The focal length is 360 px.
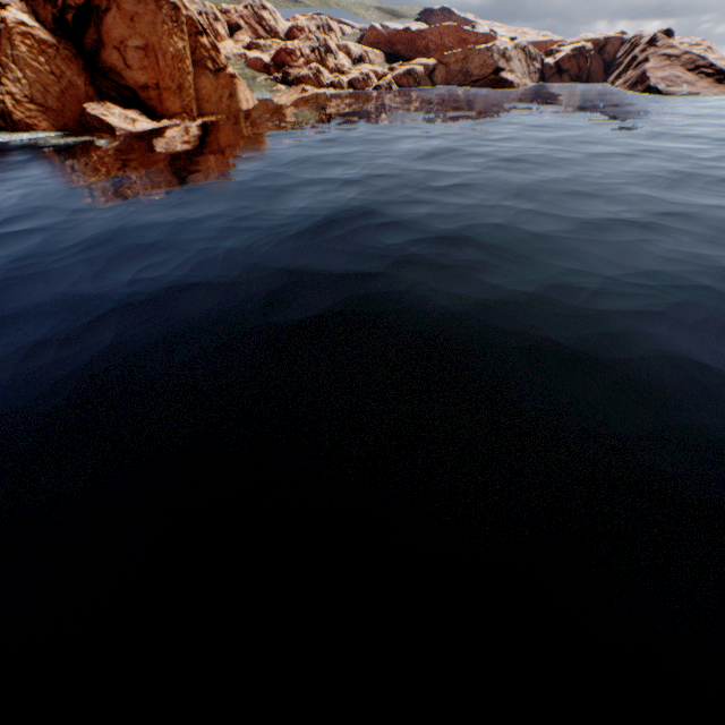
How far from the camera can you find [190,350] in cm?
1288

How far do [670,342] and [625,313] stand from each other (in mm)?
2013

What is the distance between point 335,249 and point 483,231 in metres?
8.71

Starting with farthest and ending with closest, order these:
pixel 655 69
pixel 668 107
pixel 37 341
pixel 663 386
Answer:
1. pixel 655 69
2. pixel 668 107
3. pixel 37 341
4. pixel 663 386

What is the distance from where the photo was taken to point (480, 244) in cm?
1969

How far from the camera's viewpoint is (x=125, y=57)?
46.5 metres

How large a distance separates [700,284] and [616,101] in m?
74.4

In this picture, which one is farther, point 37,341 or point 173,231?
point 173,231

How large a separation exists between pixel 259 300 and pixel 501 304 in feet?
33.3

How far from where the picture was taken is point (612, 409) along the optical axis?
35.6ft

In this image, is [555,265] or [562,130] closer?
[555,265]

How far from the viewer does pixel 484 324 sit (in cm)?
1410

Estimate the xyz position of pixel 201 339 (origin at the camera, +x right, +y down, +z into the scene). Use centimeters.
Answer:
(-596, -86, 1338)

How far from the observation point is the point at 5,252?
1898 cm

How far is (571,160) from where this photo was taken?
110 feet

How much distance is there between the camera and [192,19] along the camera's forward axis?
49156mm

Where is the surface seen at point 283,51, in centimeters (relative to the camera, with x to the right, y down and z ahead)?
(-1670, -6594, 7688)

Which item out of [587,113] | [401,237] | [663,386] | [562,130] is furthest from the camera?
[587,113]

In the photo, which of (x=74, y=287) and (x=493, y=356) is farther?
(x=74, y=287)

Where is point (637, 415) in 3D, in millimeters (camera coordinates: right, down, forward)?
(8081, 1550, 10664)

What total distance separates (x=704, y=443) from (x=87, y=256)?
2614 cm

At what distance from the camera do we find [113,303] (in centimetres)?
1527

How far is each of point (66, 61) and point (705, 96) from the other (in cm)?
10926
